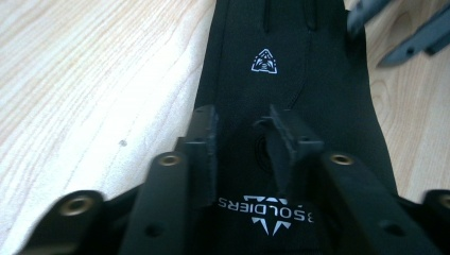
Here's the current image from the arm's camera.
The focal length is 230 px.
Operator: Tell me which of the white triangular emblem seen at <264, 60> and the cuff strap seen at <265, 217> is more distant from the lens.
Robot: The white triangular emblem
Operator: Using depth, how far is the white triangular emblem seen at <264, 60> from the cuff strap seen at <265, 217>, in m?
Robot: Approximately 0.085 metres
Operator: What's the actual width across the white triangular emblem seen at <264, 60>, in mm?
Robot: Approximately 14 millimetres
